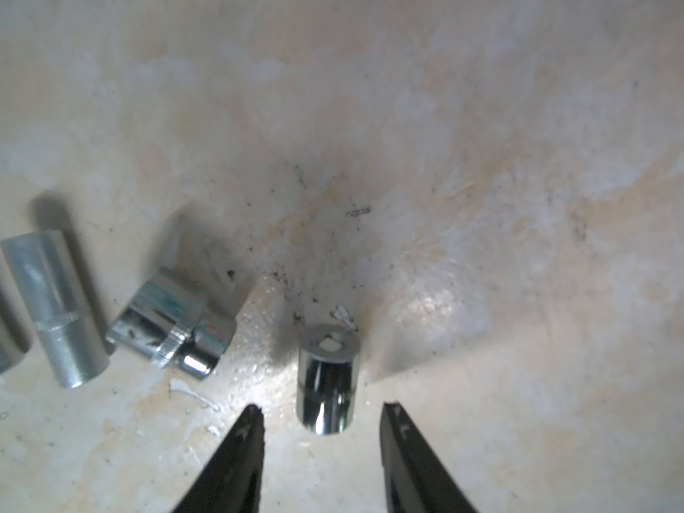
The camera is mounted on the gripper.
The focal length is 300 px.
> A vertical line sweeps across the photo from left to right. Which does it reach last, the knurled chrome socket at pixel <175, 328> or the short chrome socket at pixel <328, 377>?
the short chrome socket
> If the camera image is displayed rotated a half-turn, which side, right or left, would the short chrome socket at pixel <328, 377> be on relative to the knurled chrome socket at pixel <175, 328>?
left
